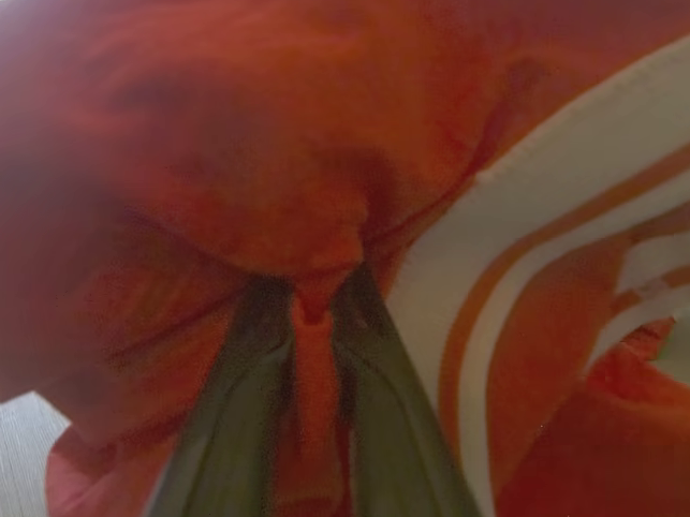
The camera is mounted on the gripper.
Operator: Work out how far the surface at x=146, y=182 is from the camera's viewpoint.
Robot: 8.3 centimeters
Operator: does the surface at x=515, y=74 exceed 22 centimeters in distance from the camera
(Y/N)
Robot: N
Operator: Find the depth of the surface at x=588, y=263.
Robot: 10.2 centimeters
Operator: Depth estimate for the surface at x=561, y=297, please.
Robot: 10.2 centimeters
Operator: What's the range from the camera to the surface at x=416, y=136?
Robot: 8.9 centimeters
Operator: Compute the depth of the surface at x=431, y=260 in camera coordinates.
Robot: 9.7 centimeters
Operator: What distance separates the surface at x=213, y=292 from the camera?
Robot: 9.4 centimeters
